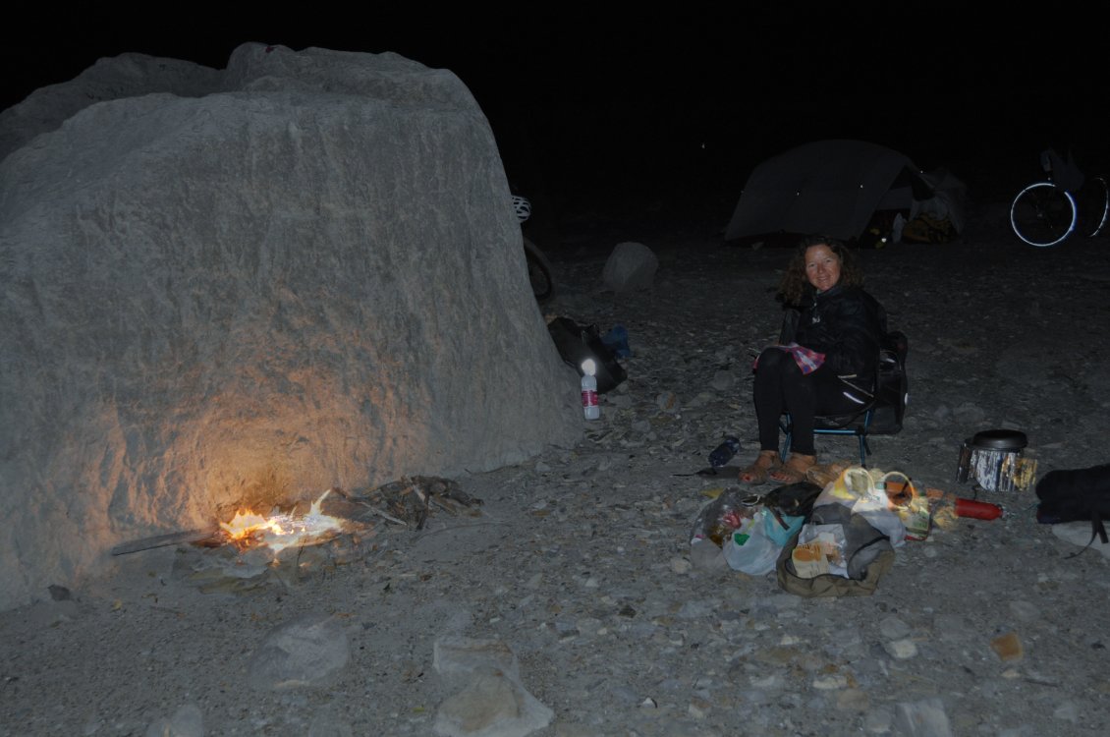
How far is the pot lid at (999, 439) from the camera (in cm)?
410.2
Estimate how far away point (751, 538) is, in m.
3.619
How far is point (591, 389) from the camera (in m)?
5.293
